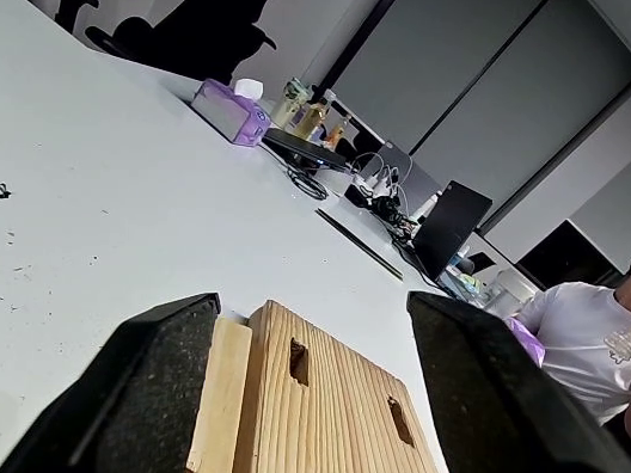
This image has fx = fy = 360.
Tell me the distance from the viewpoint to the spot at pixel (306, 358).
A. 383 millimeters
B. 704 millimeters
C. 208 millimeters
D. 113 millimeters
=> C.
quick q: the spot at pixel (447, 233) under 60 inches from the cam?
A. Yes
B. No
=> A.
